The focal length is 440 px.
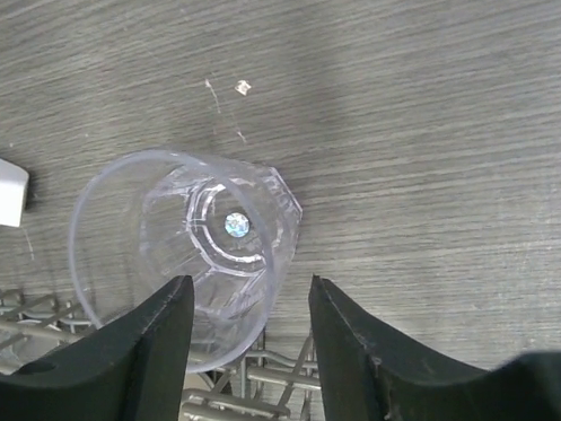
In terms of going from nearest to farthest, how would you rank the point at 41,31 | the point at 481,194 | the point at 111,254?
the point at 111,254
the point at 481,194
the point at 41,31

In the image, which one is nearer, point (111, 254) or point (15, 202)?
point (111, 254)

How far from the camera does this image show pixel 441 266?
0.220m

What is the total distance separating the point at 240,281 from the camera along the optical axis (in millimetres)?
241

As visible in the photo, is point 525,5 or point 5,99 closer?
point 525,5

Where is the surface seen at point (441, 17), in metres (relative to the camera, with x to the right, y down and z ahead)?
(0.070, -0.084, 0.201)

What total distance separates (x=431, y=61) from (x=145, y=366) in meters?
0.181

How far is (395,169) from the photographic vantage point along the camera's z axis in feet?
0.713

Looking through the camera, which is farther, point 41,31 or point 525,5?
point 41,31

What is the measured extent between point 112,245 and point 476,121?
0.555ft

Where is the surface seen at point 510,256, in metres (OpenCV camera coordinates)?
(0.108, 0.022, 0.211)

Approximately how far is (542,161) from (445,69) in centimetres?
5.9

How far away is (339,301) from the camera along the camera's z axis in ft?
0.385

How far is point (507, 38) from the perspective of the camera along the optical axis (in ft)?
0.645

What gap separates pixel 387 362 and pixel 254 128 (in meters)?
0.172

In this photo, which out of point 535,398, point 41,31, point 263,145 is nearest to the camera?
point 535,398

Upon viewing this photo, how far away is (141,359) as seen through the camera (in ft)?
0.275

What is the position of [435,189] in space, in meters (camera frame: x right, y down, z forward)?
(0.073, -0.010, 0.214)

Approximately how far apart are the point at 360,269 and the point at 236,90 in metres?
0.112

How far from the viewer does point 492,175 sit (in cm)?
20.7

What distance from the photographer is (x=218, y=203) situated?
242mm

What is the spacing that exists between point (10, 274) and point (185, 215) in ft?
0.472

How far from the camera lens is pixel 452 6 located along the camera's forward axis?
0.655 ft
